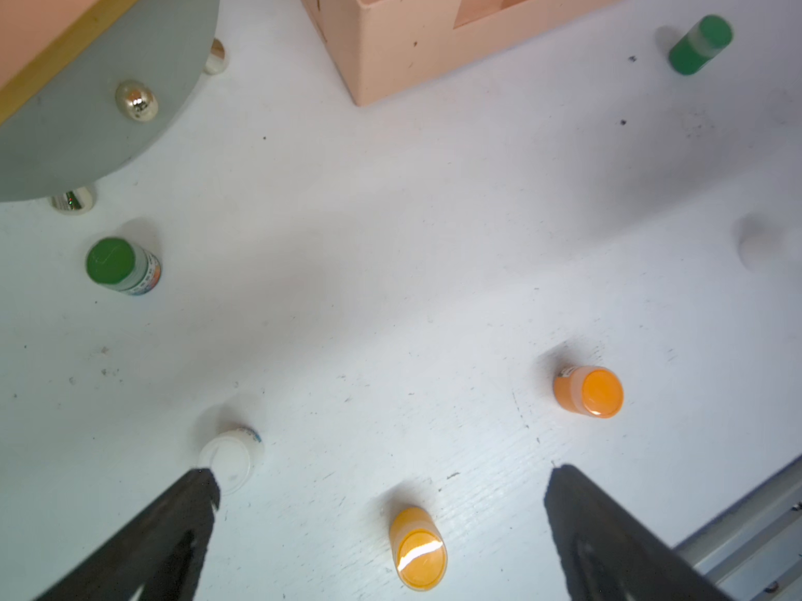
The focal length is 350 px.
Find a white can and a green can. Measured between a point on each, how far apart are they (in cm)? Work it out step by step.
White can: at (232, 456), depth: about 22.3 cm
Green can: at (120, 264), depth: about 23.1 cm
Offset in the image plane: about 13.9 cm
Depth offset = 23.1 - 22.3 = 0.8 cm
Total distance = sqrt(offset in the image plane^2 + depth offset^2) = sqrt(13.9^2 + 0.8^2) = 13.9 cm
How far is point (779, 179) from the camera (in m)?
0.334
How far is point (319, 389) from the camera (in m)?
0.261
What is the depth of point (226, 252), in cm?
27.5
